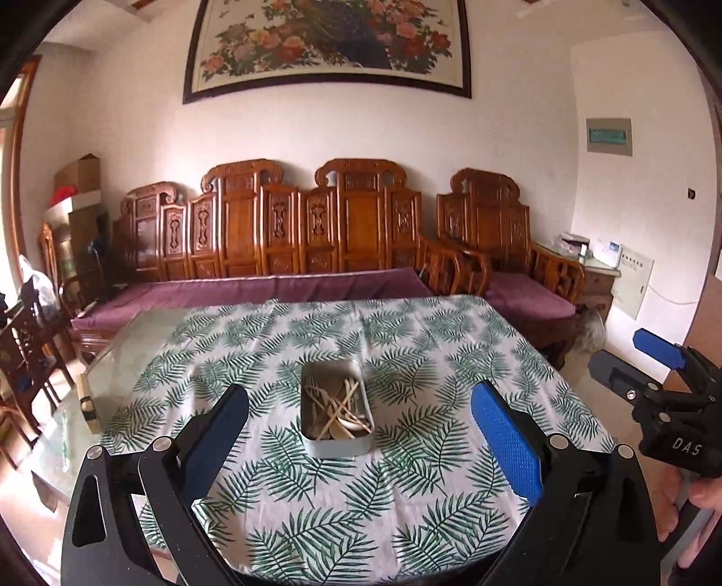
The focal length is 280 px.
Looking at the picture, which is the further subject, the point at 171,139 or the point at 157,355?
the point at 171,139

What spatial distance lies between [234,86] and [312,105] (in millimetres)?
519

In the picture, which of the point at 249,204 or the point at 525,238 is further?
the point at 525,238

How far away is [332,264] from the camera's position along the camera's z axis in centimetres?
155.9

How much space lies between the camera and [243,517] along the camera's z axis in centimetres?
29.8

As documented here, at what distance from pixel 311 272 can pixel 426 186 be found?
2.847ft

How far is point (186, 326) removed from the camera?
77.7 cm

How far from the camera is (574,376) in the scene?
4.321 ft

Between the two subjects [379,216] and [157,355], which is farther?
[379,216]

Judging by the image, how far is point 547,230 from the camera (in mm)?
1705

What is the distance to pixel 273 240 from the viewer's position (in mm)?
1492

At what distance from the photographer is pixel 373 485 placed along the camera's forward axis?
0.373 m

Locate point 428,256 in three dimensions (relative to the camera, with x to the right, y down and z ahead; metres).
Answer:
(0.357, -0.272, 1.437)

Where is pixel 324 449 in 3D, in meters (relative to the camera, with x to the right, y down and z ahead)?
(-0.059, 0.231, 0.406)

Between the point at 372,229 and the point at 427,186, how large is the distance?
44.9 cm

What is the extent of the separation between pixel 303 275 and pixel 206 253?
0.626m

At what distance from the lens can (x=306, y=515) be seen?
319 mm

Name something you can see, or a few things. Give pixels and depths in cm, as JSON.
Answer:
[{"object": "rectangular metal tin", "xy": [336, 444], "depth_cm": 40.3}, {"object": "leaf-patterned tablecloth", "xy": [406, 487], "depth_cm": 36.7}]
